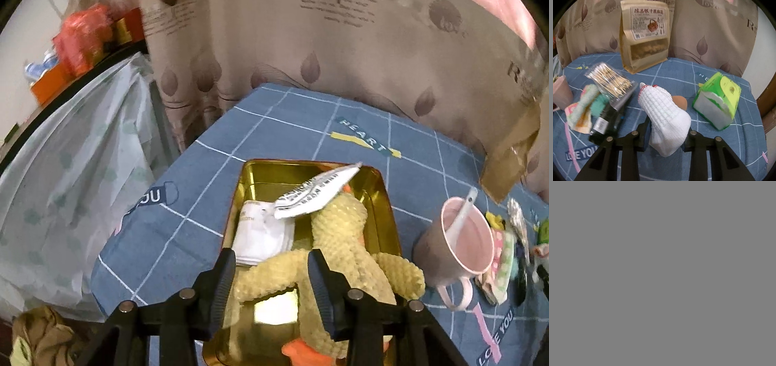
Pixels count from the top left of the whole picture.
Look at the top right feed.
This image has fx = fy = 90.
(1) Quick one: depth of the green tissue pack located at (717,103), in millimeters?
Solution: 129 mm.
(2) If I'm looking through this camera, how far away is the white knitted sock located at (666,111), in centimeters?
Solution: 9.5 cm.
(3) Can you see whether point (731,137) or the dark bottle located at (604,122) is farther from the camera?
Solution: Point (731,137).
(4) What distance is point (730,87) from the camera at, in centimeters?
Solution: 15.2 cm.
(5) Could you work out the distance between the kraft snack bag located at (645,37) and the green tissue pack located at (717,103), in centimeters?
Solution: 24.7 cm.
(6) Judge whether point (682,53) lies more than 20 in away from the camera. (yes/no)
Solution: No.
